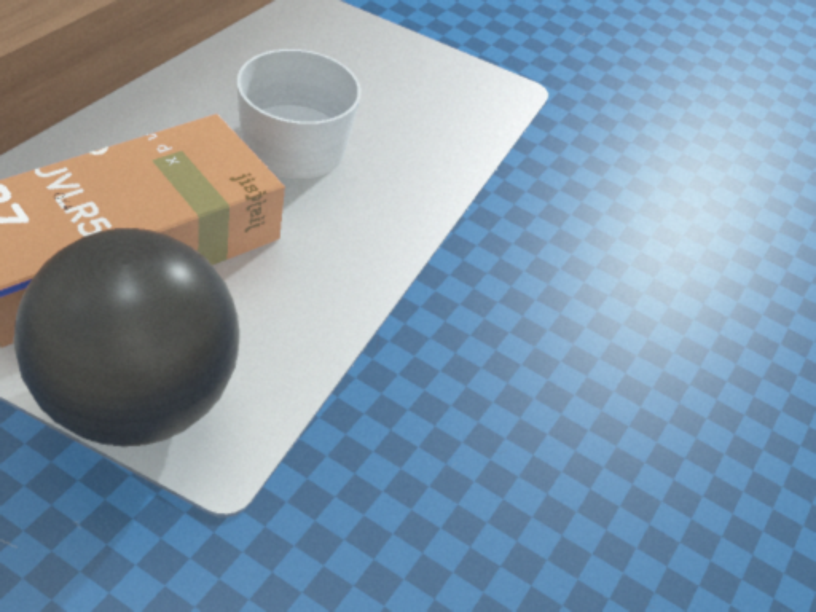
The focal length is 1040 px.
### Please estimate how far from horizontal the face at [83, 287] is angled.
23°

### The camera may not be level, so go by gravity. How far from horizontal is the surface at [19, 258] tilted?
0°

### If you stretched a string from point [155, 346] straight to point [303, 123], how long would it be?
5.8 inches

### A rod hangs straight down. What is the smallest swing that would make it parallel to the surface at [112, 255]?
81°

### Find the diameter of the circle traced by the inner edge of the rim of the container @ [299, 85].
1.9 inches

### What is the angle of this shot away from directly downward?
44°

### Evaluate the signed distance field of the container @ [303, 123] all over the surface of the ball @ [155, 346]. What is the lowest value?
3.6 inches

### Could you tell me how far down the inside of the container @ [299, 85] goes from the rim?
1.0 inches

